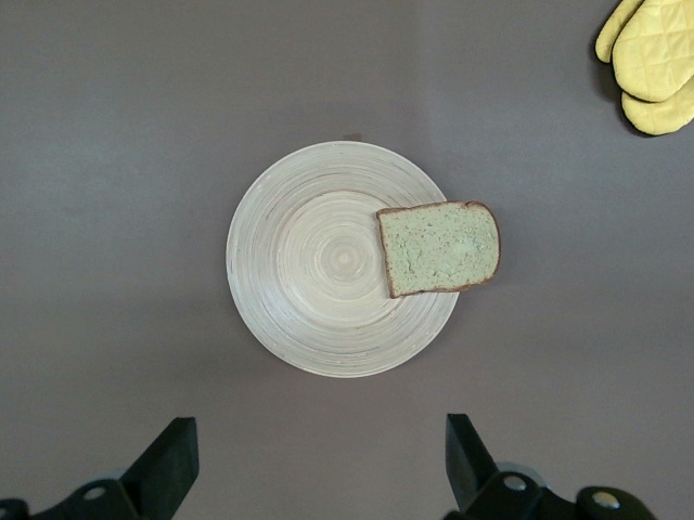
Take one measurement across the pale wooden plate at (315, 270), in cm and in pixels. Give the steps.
True size ≈ 30.7 cm
Edges: (322, 143), (355, 377)
Size in pixels = sqrt((355 - 322)^2 + (377 - 143)^2) = 236 px
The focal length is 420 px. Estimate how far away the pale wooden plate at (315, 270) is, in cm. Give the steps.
Depth = focal length * true size / size in pixels = 420 * 30.7 / 236 = 54.6 cm
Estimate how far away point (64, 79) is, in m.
0.549
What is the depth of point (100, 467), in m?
0.608
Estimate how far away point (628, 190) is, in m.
0.556
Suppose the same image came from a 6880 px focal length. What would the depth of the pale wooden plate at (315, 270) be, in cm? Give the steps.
Depth = focal length * true size / size in pixels = 6880 * 30.7 / 236 = 895.0 cm
